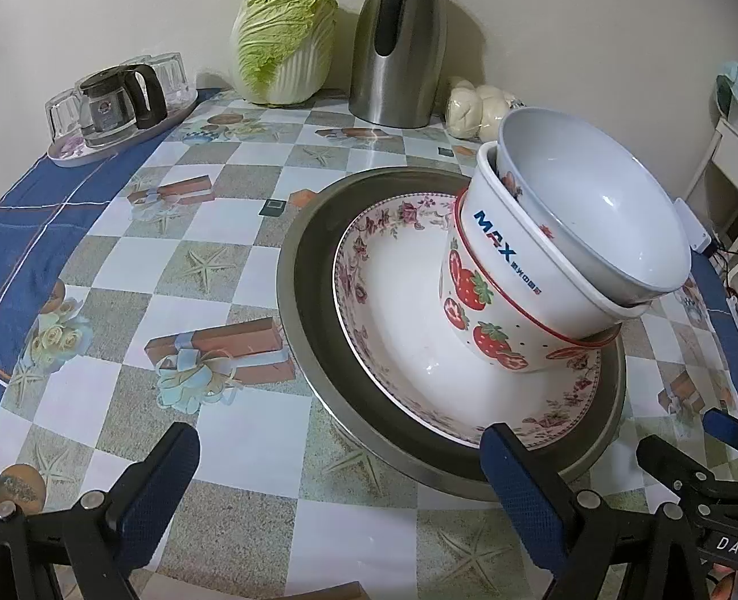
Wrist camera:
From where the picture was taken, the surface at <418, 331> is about 19.7 centimetres away.
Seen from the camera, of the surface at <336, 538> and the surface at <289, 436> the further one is the surface at <289, 436>.
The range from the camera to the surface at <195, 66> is 47.4 centimetres.
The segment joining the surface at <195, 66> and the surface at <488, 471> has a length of 70.6 centimetres.
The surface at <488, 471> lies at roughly 9.5 centimetres from the camera.
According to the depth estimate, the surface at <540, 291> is 12.7 centimetres from the camera.
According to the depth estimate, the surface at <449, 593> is 13.4 centimetres from the camera.
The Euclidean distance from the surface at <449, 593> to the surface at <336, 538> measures 7.2 centimetres.
